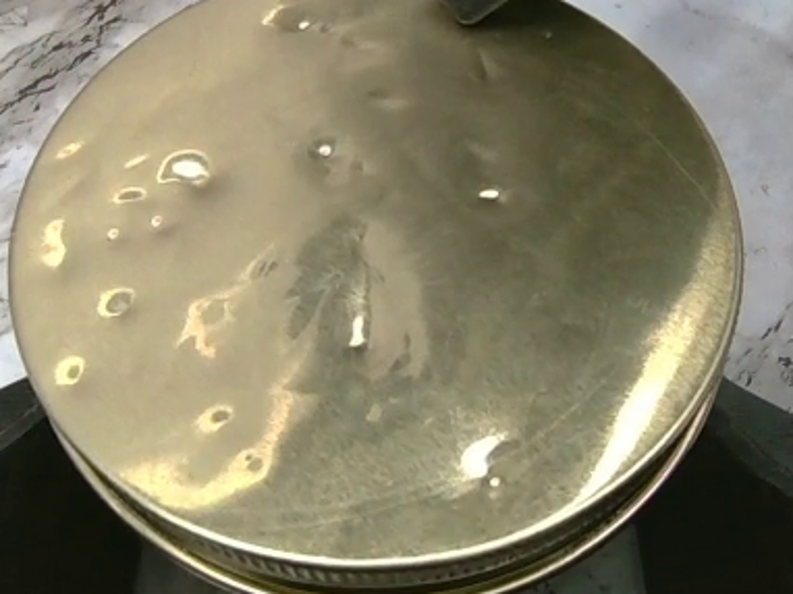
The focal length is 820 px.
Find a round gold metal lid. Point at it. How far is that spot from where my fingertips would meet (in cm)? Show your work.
Where the fingertips would meet: at (393, 337), depth ~ 14.9 cm
Round gold metal lid: at (374, 275), depth ~ 8.6 cm
Forward = object depth - fingertip depth = 8.6 - 14.9 = -6.3 cm
Right of the fingertips ~ 0.1 cm
Down from the fingertips ~ -1.5 cm
Total distance = sqrt(forward**2 + right**2 + down**2) = sqrt((-6.3)**2 + 0.1**2 + (-1.5)**2) = 6.5 cm
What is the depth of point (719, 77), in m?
0.187
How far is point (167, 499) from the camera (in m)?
0.074
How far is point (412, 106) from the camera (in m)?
0.098
